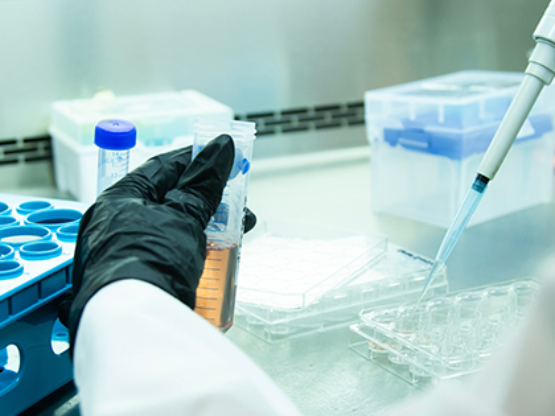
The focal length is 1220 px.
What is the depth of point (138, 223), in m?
0.563
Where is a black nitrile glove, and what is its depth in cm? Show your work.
Pixel: (152, 226)
Endpoints: (60, 318), (234, 144)
Size in the image = sqrt((234 - 60)^2 + (318 - 144)^2) = 246 px
Actual size: about 11.6 cm
Depth = focal length * actual size / size in the image = 1220 * 11.6 / 246 = 57.5 cm
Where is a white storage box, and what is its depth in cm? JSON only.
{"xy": [456, 145], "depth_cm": 86.9}
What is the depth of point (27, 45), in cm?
96.0
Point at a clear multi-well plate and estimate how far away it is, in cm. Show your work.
Pixel: (320, 279)
Endpoints: (241, 289), (442, 274)
Size in the image = sqrt((442 - 241)^2 + (289 - 274)^2) = 202 px
Actual size: about 12.0 cm
Depth = focal length * actual size / size in the image = 1220 * 12.0 / 202 = 72.5 cm
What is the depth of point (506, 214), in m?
0.939
